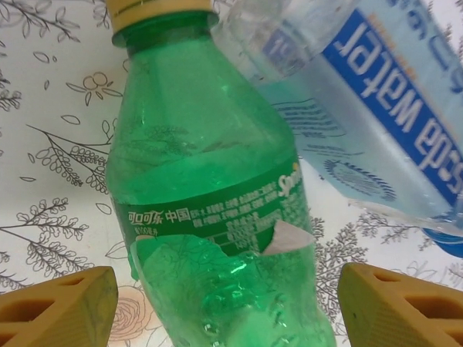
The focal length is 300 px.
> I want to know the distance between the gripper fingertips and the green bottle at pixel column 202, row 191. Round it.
around 4 centimeters
